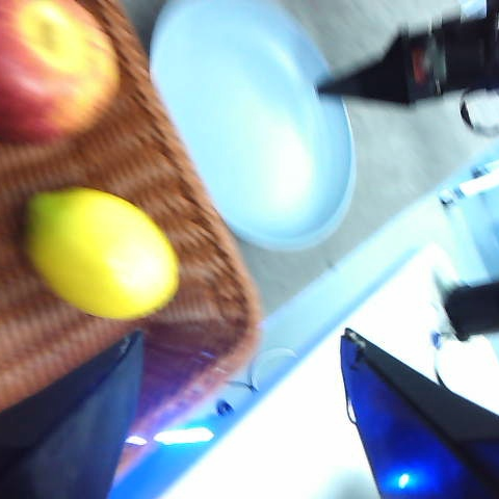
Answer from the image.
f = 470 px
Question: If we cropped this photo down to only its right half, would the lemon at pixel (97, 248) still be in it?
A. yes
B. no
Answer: B

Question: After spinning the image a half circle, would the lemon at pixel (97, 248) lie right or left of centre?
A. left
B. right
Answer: B

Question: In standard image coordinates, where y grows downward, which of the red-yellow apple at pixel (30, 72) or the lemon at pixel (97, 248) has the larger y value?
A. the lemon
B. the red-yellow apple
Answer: A

